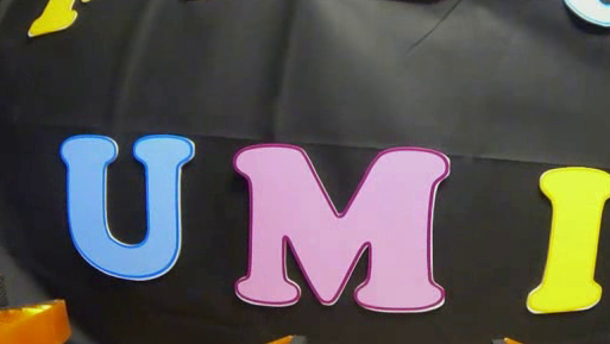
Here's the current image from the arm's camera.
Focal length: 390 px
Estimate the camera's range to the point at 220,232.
654mm
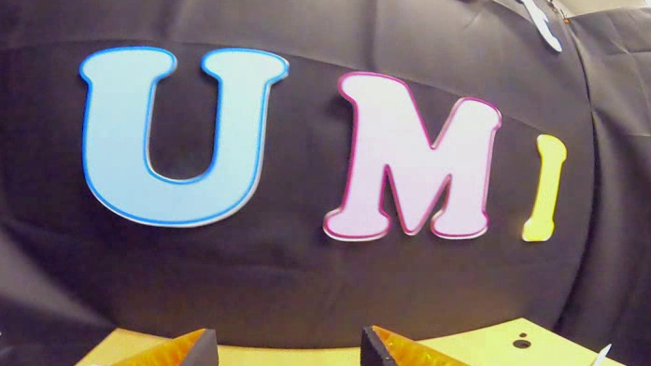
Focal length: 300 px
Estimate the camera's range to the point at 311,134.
442mm
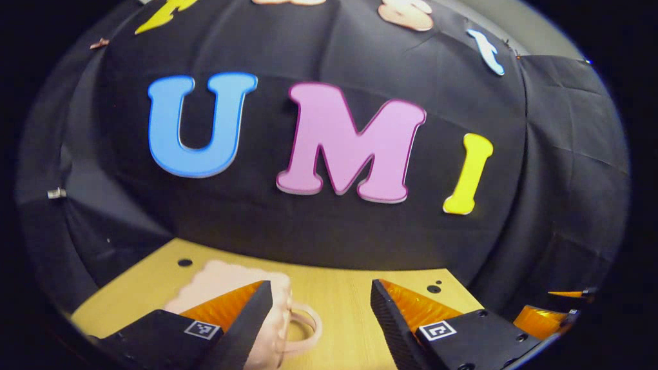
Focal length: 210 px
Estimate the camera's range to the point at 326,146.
495mm
